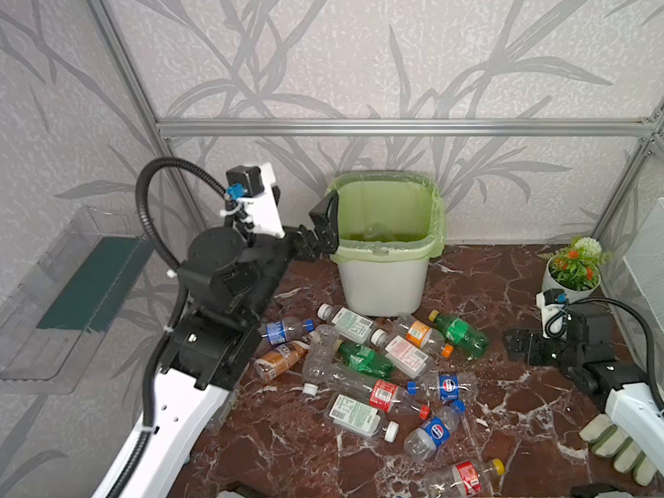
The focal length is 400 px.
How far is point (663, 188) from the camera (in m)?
0.985
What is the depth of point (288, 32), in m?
0.834
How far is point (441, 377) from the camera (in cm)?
89.2
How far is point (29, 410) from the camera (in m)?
0.651
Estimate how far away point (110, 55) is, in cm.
82.1
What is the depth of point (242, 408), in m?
0.906
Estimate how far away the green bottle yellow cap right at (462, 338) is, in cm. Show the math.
True size ≈ 13.8 cm
Opposite edges: (436, 325), (488, 351)
Apparent size = √((488 - 436)² + (351 - 325)²) = 58 px
Depth = focal length · true size / apparent size = 400 · 13.8 / 58 = 95.2 cm
